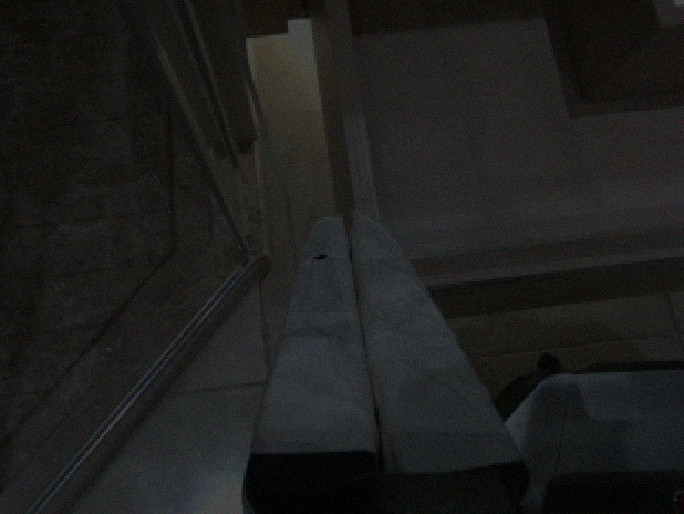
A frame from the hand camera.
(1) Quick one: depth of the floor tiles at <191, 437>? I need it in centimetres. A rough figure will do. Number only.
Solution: 63
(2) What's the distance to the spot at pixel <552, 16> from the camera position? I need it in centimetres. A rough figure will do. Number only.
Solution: 54
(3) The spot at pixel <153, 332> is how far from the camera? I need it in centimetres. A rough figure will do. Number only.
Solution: 64
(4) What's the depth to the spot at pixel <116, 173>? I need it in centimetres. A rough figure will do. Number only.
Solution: 71
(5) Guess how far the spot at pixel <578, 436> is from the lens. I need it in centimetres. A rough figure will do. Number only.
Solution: 45
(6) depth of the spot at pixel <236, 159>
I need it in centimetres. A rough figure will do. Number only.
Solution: 70
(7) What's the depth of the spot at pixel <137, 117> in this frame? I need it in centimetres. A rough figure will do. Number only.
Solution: 74
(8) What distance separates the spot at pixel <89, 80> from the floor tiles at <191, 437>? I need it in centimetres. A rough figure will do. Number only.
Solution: 55
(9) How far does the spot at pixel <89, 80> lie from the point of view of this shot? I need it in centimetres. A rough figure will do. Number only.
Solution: 74
